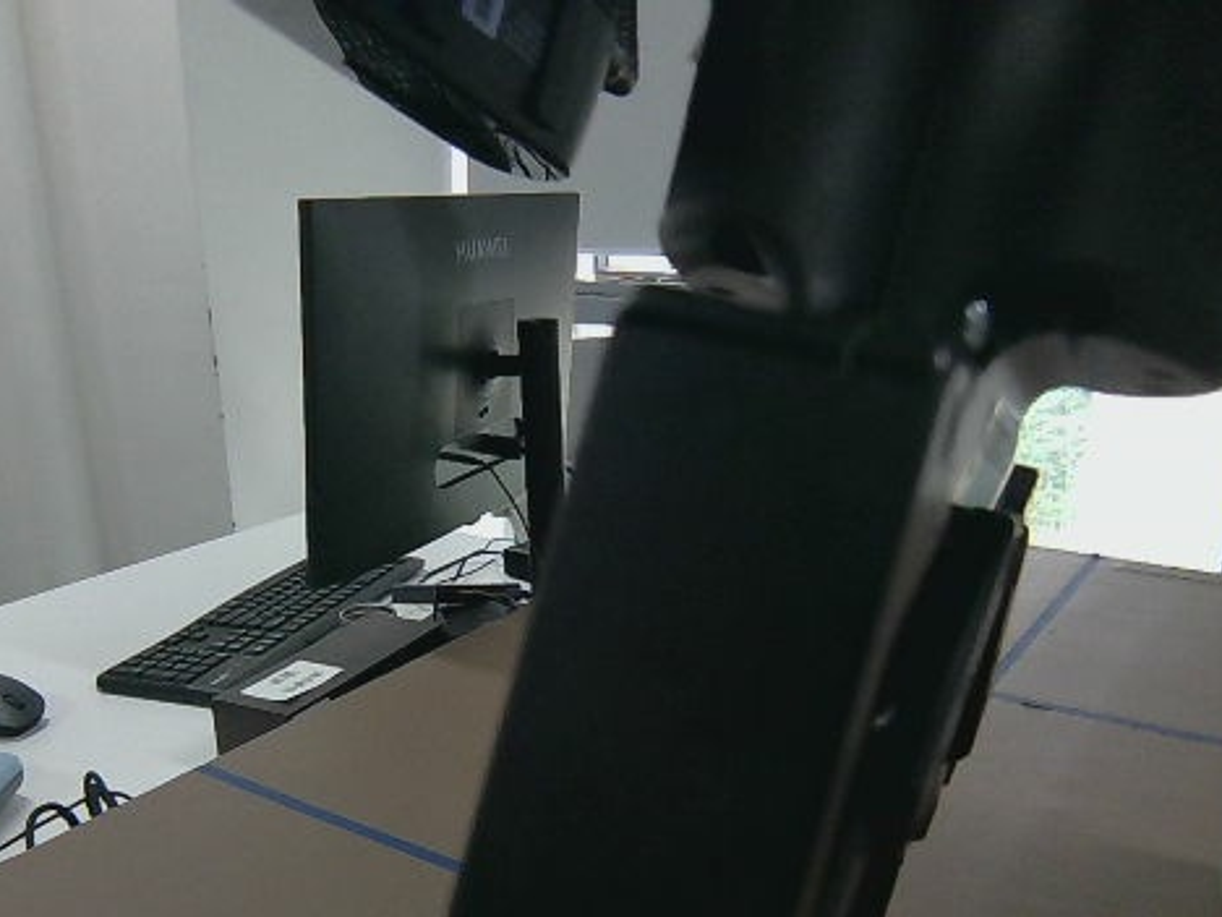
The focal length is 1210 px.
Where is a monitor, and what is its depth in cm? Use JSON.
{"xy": [416, 286], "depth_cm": 106.6}
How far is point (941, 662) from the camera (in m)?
0.134
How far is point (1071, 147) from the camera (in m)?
0.124
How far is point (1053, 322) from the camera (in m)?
0.129
